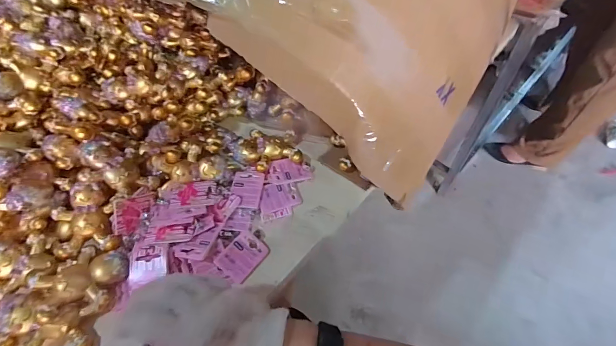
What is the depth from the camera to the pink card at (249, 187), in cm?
50.0
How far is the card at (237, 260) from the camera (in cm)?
44.7
